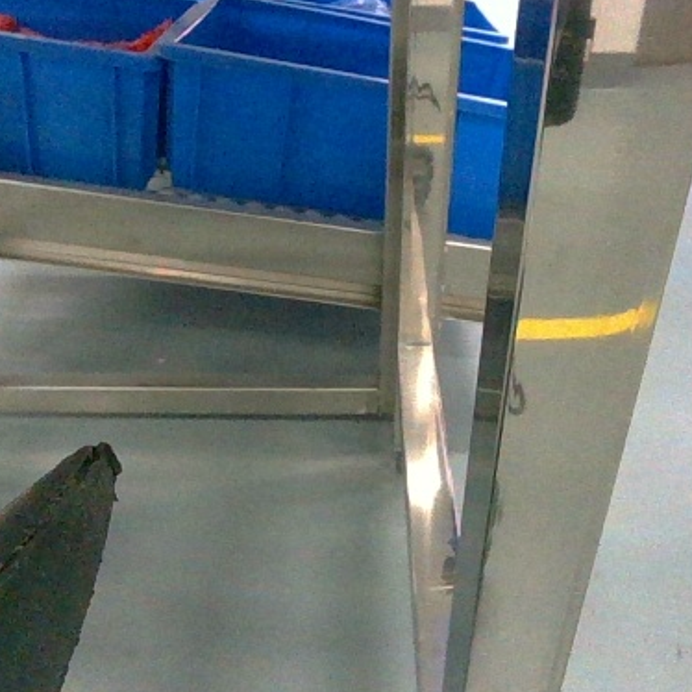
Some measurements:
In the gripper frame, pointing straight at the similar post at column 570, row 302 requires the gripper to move down.
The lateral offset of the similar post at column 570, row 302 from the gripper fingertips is 2.0 in right.
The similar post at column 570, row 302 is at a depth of 7.9 in.
